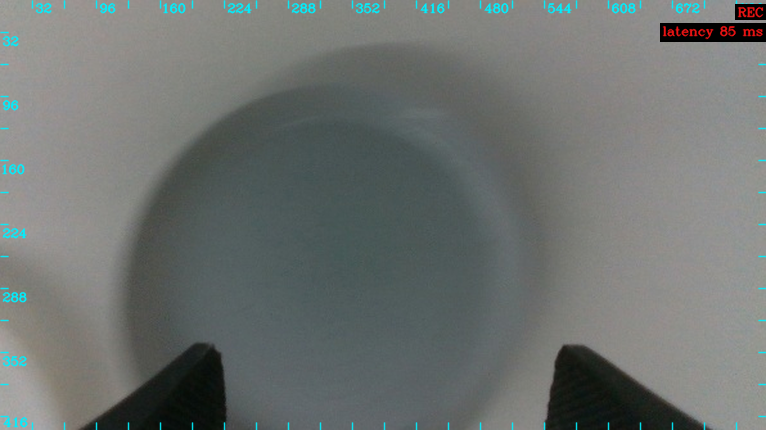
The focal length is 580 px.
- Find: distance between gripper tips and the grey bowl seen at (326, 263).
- 170 millimetres
